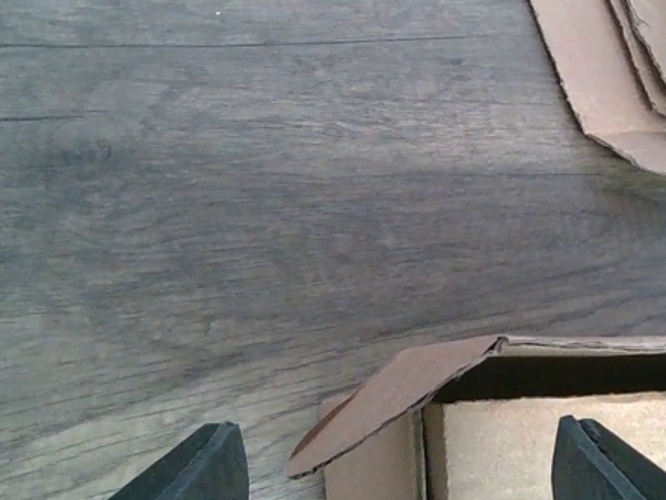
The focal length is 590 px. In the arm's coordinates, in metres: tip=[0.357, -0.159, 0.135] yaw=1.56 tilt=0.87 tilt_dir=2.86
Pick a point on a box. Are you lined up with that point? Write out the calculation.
Box: at (432, 455)
Spot straight below the gripper: (292, 471)
Gap right in the image ≈ 0.016 m
Gap up in the image ≈ 0.001 m
Image right, in the arm's axes = (cos(yaw), sin(yaw)) = (cos(1.56), sin(1.56)) = (0.011, 1.000)
Image up, in the arm's axes = (-sin(yaw), cos(yaw)) = (-1.000, 0.011)
Move = gap right × image right + gap up × image up = 0.016 × (0.011, 1.000) + 0.001 × (-1.000, 0.011) = (-0.001, 0.016) m
Goal = tip + move = (0.357, -0.159) + (-0.001, 0.016) = (0.356, -0.143) m
Distance to move = √((-0.001)² + 0.016²) = 0.016 m
Lined up (within 0.02 m)? 0.016 < 0.02, so yes
